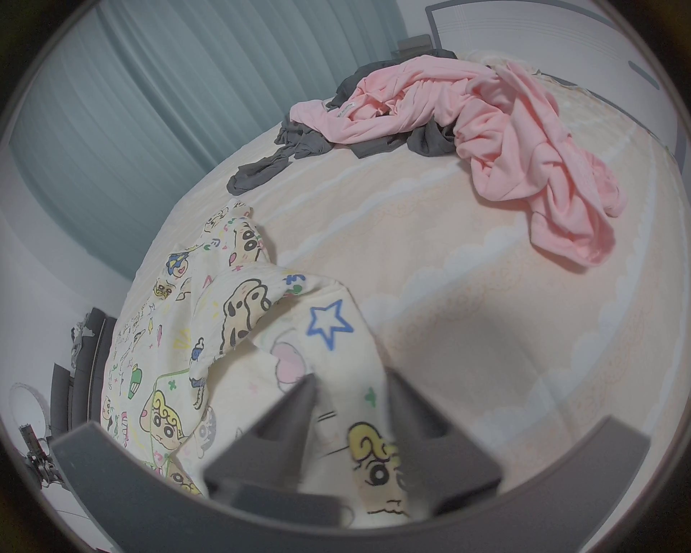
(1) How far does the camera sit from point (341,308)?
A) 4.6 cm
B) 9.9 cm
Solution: B
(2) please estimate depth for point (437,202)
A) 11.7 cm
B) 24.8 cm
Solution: A
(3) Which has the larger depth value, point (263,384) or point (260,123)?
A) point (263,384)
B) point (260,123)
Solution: B
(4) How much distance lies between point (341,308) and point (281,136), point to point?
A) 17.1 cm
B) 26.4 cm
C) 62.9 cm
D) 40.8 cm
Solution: D
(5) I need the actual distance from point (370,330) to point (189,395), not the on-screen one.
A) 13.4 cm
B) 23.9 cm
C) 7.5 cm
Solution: A
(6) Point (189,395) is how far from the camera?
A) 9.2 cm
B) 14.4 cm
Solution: A
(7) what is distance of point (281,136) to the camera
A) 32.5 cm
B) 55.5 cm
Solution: A
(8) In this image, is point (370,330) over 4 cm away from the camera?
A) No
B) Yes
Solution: B
